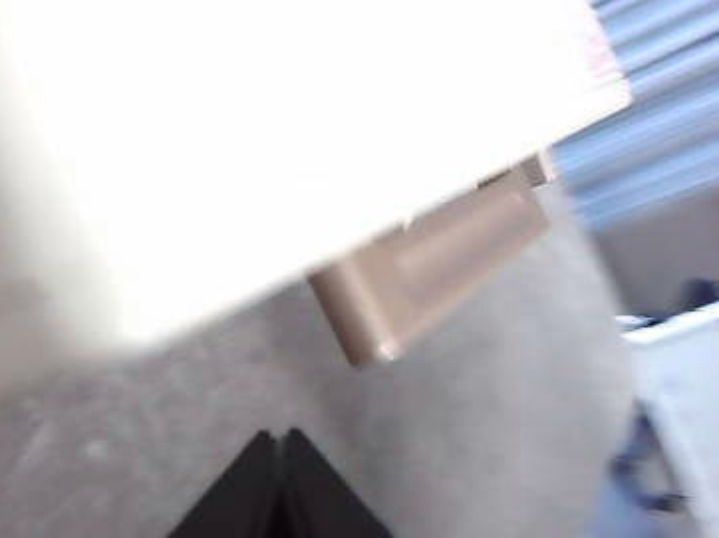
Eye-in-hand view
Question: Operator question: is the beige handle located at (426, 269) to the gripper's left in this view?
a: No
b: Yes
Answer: a

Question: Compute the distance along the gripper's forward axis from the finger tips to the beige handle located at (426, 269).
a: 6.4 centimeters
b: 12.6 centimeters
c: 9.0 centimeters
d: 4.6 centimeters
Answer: c

